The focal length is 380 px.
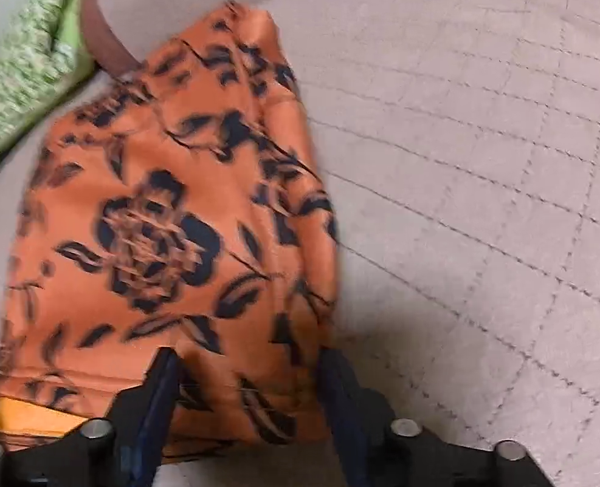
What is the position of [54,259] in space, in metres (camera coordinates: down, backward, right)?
(0.009, -0.194, -0.149)

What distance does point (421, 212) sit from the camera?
182 mm

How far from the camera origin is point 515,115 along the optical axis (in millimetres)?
182

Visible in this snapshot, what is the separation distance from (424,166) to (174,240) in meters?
0.137

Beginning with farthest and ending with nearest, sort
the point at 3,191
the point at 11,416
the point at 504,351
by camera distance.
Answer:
1. the point at 3,191
2. the point at 11,416
3. the point at 504,351

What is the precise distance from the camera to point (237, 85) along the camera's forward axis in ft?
0.574

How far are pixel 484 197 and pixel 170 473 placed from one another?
0.205m

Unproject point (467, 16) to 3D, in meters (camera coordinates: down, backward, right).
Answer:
(-0.184, -0.244, 0.145)

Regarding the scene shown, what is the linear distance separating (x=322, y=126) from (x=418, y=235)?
0.378ft

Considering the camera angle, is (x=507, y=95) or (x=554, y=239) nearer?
(x=554, y=239)

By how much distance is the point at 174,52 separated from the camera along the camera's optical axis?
0.202 m

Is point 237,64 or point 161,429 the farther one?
point 237,64

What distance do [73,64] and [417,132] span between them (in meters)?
0.611

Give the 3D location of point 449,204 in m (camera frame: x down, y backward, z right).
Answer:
(-0.019, -0.176, 0.075)

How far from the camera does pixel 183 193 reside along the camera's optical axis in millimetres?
173

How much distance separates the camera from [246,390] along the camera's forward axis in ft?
0.414

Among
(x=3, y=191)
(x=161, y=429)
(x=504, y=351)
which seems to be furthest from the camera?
(x=3, y=191)

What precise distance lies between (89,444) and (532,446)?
140 millimetres

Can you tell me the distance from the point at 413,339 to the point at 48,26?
2.571ft

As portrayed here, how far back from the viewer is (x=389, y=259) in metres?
0.176

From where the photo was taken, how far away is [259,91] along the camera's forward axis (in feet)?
0.610

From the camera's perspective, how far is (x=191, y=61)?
0.193 m

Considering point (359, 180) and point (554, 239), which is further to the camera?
point (359, 180)
